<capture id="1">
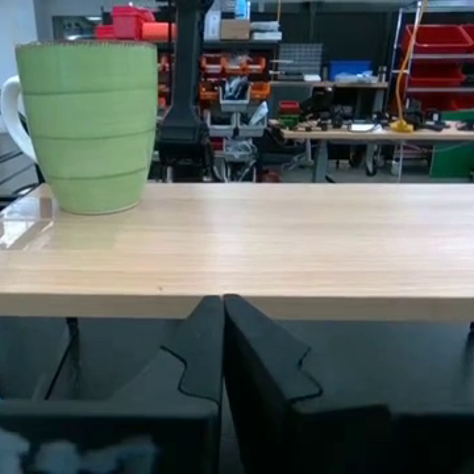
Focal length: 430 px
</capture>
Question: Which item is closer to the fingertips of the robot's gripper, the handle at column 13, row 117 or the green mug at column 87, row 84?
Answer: The green mug

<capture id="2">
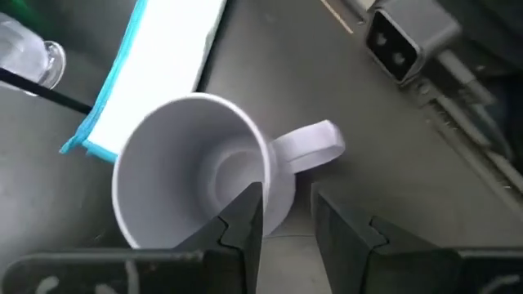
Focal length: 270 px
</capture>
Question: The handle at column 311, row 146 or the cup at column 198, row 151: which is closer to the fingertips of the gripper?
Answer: The handle

